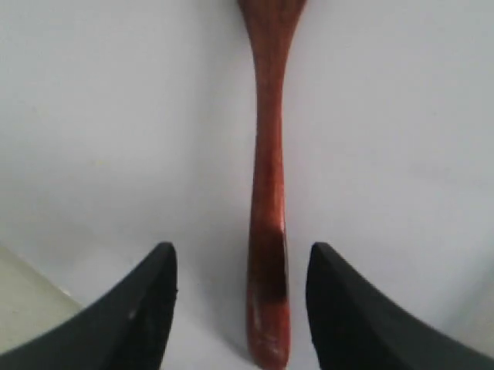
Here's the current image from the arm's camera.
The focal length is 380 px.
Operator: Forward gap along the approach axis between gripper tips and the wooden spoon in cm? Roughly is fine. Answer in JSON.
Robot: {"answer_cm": 3}
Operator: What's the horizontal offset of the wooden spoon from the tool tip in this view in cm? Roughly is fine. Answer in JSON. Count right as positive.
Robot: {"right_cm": 1}
